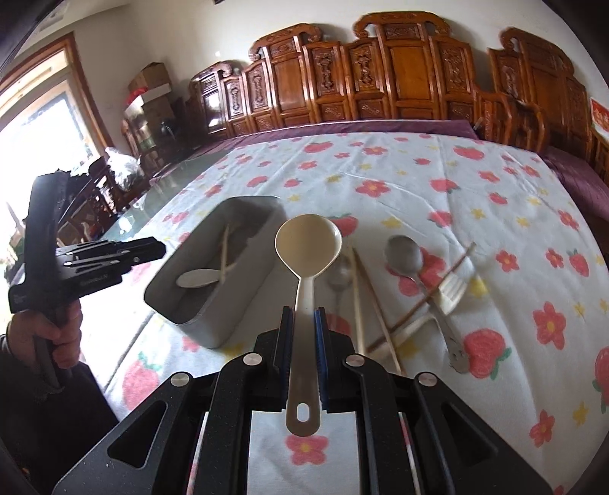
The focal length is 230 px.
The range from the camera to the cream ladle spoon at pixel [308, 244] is seven inches.
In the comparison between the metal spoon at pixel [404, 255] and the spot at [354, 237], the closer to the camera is the metal spoon at pixel [404, 255].
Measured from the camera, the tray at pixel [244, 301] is ten inches away.
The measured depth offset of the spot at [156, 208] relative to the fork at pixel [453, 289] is sixteen inches.
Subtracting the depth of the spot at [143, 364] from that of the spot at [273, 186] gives nine inches.
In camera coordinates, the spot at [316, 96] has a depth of forty-four inches.
